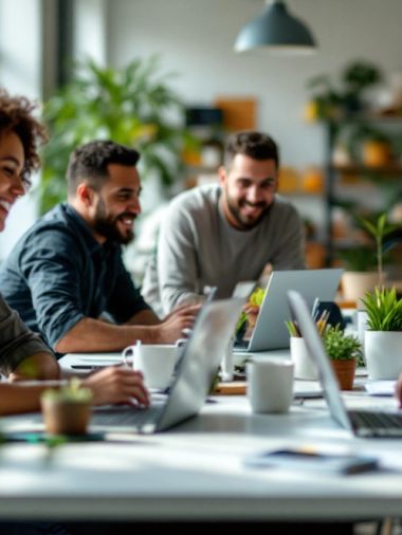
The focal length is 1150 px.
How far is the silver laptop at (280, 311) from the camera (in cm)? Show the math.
Endpoints: (240, 348), (342, 270)
Physical span ≈ 33.7 cm
Span in the image = √((342 - 240)² + (348 - 270)²) = 128 px
Distance = focal length · physical span / span in the image = 1150 · 33.7 / 128 = 302.8 cm
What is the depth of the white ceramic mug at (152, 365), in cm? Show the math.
Endpoints: (121, 355), (180, 355)
Physical span ≈ 11.5 cm
Span in the image = 180 - 121 = 59 px
Distance = focal length · physical span / span in the image = 1150 · 11.5 / 59 = 224.2 cm
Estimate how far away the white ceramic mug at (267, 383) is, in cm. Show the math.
Endpoints: (270, 359), (270, 414)
Physical span ≈ 9.5 cm
Span in the image = 414 - 359 = 55 px
Distance = focal length · physical span / span in the image = 1150 · 9.5 / 55 = 198.6 cm
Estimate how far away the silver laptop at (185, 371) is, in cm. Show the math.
Endpoints: (103, 431), (243, 299)
Physical span ≈ 30.9 cm
Span in the image = √((243 - 103)² + (431 - 299)²) = 192 px
Distance = focal length · physical span / span in the image = 1150 · 30.9 / 192 = 185.1 cm
